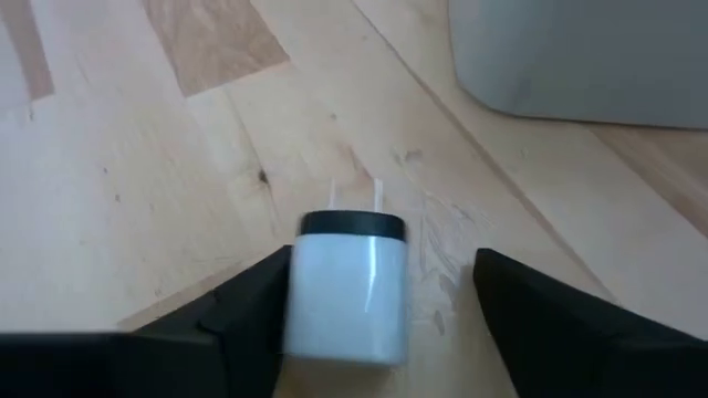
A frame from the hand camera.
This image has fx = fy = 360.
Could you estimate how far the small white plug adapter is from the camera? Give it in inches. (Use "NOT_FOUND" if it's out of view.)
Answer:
3.1 in
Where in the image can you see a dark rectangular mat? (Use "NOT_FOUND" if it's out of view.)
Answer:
NOT_FOUND
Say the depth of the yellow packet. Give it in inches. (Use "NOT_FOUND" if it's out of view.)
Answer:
NOT_FOUND
